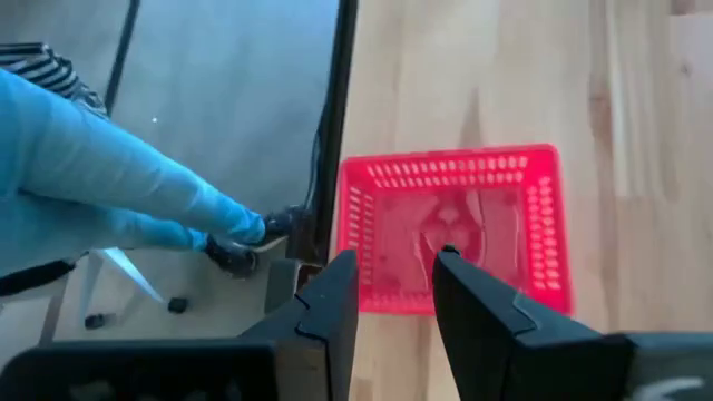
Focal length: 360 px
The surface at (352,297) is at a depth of 81 mm.
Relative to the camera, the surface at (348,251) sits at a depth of 104 mm.
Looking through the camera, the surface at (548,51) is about 311 mm away.
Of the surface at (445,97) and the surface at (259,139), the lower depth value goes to the surface at (445,97).
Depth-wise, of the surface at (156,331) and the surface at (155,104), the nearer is the surface at (156,331).
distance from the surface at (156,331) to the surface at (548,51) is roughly 1446 mm
